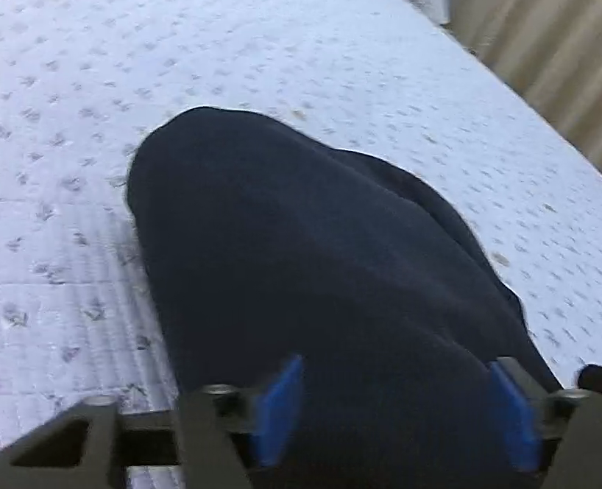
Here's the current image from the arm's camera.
### Pixel (479,200) or pixel (504,112): which one is farther away from the camera?
pixel (504,112)

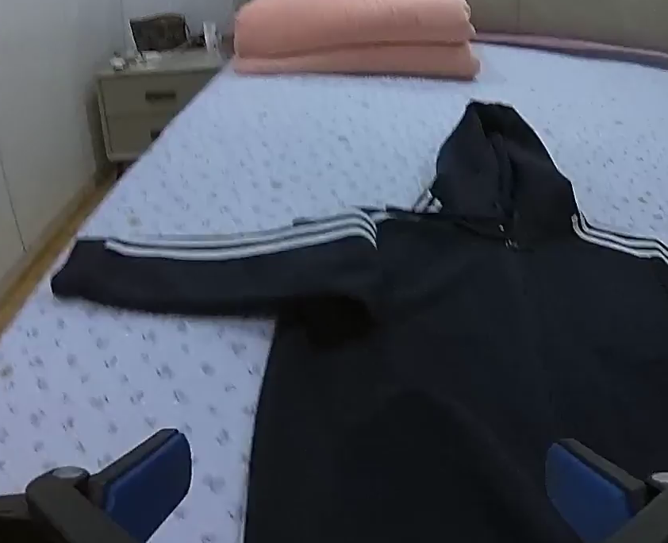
### Pixel (181,23) or pixel (297,464): which one is farther away from the camera?
pixel (181,23)

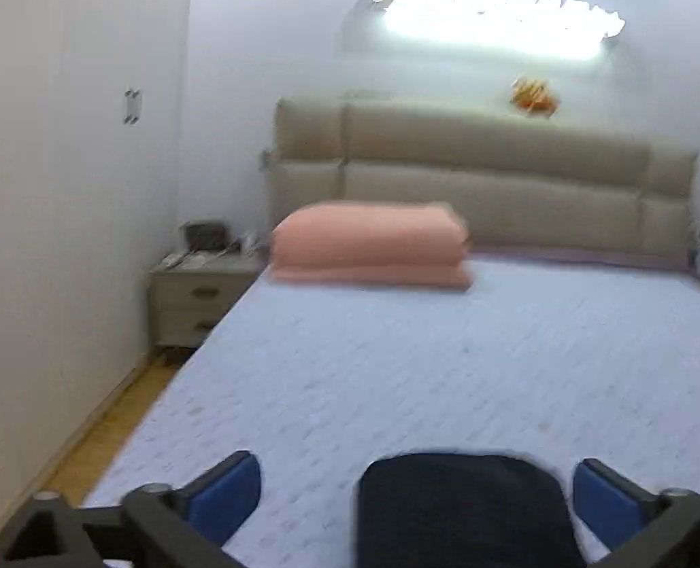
### Pixel (262,545) or pixel (561,391): which one is farther away from the camera?
pixel (561,391)

